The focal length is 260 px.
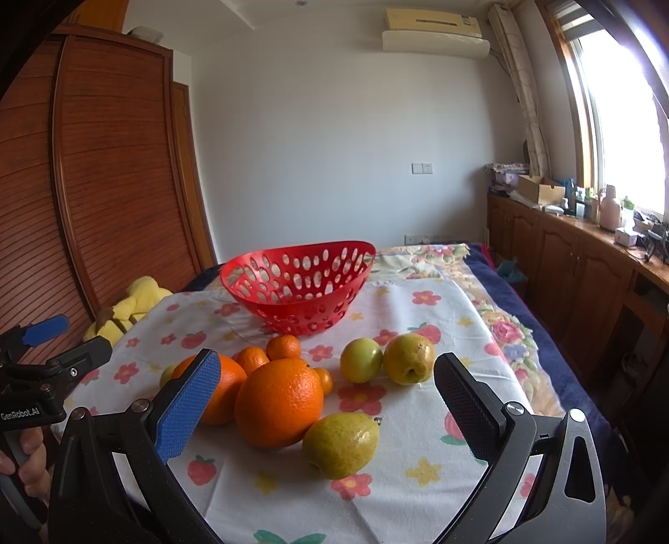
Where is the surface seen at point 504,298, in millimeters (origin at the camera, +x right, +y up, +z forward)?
(686, -81, 827)

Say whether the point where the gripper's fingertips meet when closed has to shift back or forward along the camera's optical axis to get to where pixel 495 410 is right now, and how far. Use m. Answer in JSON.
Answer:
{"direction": "back", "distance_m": 0.068}

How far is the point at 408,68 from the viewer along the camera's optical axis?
4.707 feet

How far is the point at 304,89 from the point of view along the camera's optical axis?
163.0 cm

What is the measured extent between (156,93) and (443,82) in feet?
6.43

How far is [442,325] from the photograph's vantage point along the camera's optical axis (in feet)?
1.18

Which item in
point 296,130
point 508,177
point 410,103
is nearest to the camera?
point 508,177

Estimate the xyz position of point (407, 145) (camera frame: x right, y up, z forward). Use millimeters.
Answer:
(611, 1015, 1732)

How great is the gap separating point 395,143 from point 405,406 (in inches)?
76.63

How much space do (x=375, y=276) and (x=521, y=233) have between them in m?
1.13

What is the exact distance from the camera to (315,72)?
5.093ft

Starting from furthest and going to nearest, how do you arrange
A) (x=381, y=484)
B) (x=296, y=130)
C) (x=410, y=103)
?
(x=296, y=130) → (x=410, y=103) → (x=381, y=484)

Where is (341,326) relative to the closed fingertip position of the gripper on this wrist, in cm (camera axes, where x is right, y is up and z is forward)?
(2.0, -3.9, 26.5)

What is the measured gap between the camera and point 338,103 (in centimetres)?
165.7

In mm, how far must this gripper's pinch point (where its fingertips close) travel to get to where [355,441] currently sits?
100

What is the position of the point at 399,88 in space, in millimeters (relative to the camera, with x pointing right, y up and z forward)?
(550, 1449, 1526)

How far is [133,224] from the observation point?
835 mm

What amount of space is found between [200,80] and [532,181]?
9.072 ft

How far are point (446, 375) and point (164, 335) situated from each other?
48.3 cm

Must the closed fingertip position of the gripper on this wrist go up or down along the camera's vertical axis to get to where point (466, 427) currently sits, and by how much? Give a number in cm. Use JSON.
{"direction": "down", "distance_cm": 1.7}

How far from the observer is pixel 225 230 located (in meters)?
2.27

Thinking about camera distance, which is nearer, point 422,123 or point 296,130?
point 422,123

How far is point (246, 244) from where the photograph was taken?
229.9cm

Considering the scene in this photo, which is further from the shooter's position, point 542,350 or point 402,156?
point 402,156

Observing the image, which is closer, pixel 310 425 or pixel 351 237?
pixel 310 425

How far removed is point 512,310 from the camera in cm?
75.0

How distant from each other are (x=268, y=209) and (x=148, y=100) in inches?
55.71
